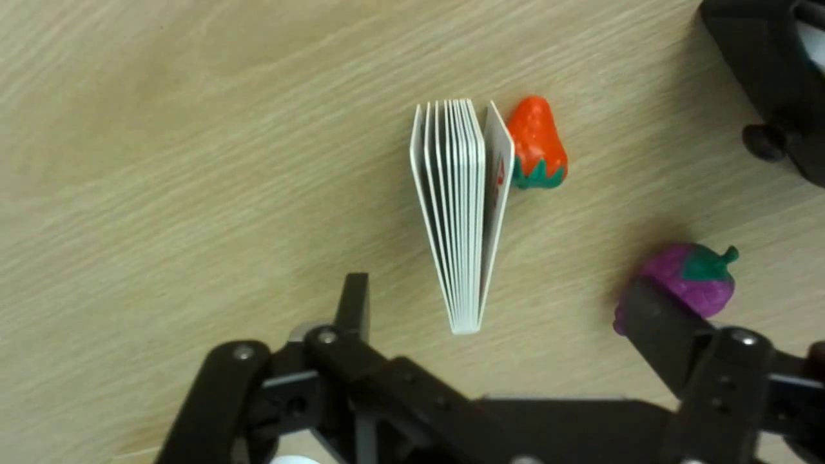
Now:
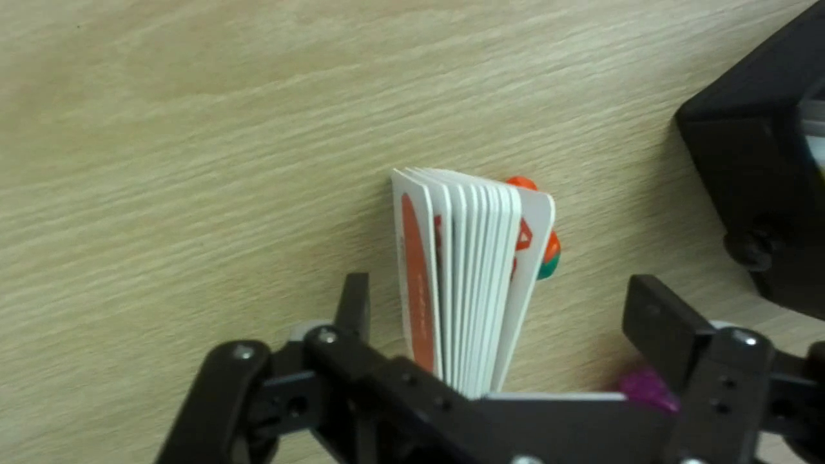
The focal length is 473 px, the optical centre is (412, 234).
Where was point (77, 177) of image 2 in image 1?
[189, 142]
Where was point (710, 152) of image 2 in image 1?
[732, 45]
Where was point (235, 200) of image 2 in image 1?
[300, 145]
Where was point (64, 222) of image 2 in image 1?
[189, 176]
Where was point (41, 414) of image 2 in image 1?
[207, 303]
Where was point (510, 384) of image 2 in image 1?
[543, 270]
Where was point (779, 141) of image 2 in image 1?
[781, 40]
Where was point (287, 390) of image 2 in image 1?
on the gripper
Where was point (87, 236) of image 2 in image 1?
[206, 183]
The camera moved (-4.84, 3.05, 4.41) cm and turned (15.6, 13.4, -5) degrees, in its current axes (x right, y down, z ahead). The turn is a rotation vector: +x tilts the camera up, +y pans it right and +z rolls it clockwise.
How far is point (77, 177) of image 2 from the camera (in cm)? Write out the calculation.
Same point in image 1: (189, 142)
Lens distortion: small
Without the rotation = (189, 142) rotated by (-15.6, -13.4, 5) degrees = (46, 242)
Parallax in y = 242 − 177 = 65 px
Pixels from centre = 242 − 234 = 8 px
Depth = (focal length × move down − pixels from centre × move ahead) ÷ parallax = (473 × 3.05 − 8 × 4.41) ÷ 65 = (1442.65 − 35.28) ÷ 65 = 1407.37 ÷ 65 = 21.7 cm
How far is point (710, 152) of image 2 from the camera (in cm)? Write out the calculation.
Same point in image 1: (732, 45)
Lens distortion: small
Without the rotation = (732, 45) rotated by (-15.6, -13.4, 5) degrees = (585, 215)
Parallax in x = 585 − 710 = -125 px
Pixels from centre = 585 − 412 = 173 px
Depth = (focal length × move right − pixels from centre × move ahead) ÷ parallax = (473 × (-4.84) − 173 × 4.41) ÷ (-125) = (-2289.32 − 762.93) ÷ (-125) = -3052.25 ÷ (-125) = 24.4 cm
